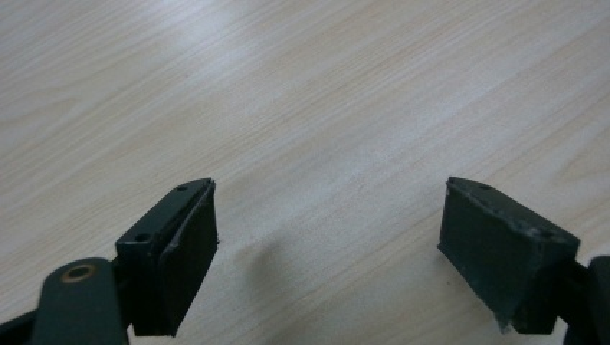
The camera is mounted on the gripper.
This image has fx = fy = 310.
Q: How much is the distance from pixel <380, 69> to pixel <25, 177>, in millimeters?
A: 193
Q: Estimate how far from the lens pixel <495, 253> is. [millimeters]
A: 73
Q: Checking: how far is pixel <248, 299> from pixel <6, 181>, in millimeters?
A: 150
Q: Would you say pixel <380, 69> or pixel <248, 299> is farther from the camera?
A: pixel <380, 69>
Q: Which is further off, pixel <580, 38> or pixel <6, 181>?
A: pixel <6, 181>
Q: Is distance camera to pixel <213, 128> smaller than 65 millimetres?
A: nope
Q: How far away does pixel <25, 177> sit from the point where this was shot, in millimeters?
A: 164
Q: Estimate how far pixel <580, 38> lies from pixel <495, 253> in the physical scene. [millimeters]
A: 131
